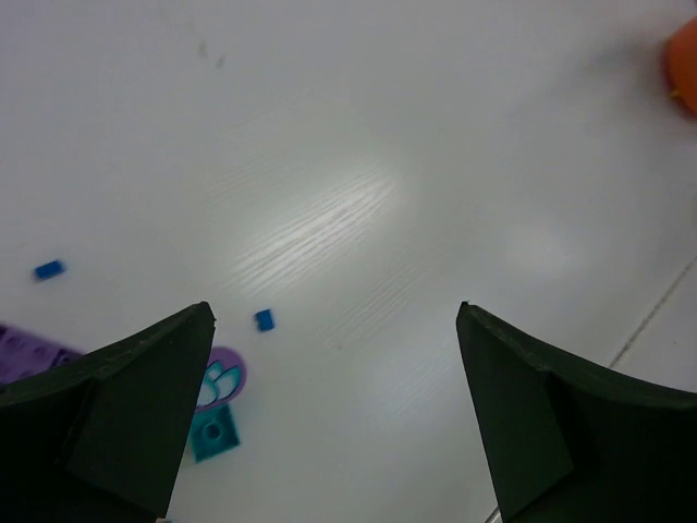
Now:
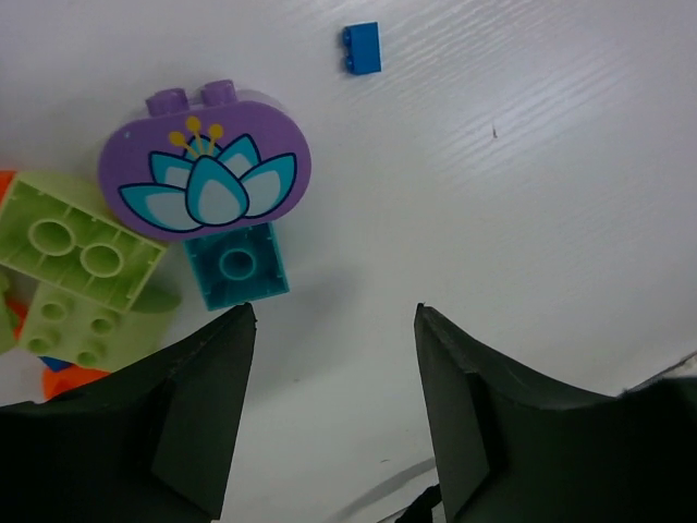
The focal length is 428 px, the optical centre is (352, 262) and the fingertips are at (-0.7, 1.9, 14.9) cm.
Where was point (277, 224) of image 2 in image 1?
[234, 405]
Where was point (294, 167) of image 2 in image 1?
[239, 371]
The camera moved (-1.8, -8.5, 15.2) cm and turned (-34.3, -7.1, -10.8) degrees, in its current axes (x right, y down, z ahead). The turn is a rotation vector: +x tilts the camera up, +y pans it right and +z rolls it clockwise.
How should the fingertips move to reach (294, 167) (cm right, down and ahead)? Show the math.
Match in image 1: (239, 371)
Lens distortion: small
Corrected for the turn = (239, 371) rotated by (34.3, 7.1, 10.8) degrees = (298, 89)
Disparity in y = 89 - 167 = -78 px
Pixels from centre = 89 - 262 = -173 px
Depth = (focal length * move down - pixels from centre * move ahead) / disparity = (428 * (-8.5) - (-173) * 15.2) / (-78) = (-3638 - (-2629.6)) / (-78) = -1008.4 / (-78) = 12.9 cm
Right of the camera = (x - centre x) * depth / focal length = (294 - 352) * 12.9 / 428 = -1.7 cm
Down from the camera = (y - centre y) * depth / focal length = (167 - 262) * 12.9 / 428 = -2.9 cm
Offset = (right, down, depth) - fingertips = (-1.7, -2.9, 12.9) - (-0.7, 1.9, 14.9) = (-1.0, -4.8, -2.0) cm
If I closed now, would that point be between the fingertips? no
